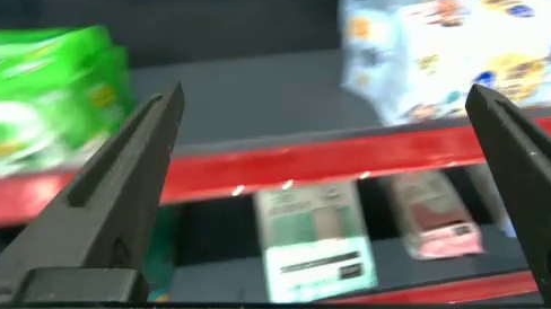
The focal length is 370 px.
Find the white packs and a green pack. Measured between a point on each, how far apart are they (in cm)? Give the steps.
White packs: at (504, 38), depth ≈ 27.6 cm
Green pack: at (24, 112), depth ≈ 28.4 cm
Offset in the image plane ≈ 37.2 cm
Depth offset = 28.4 - 27.6 = 0.8 cm
Distance = √(offset in the image plane² + depth offset²) = √(37.2² + 0.8²) = 37.2 cm
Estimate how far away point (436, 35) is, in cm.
28.0
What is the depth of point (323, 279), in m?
0.62
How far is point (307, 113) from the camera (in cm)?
36.8
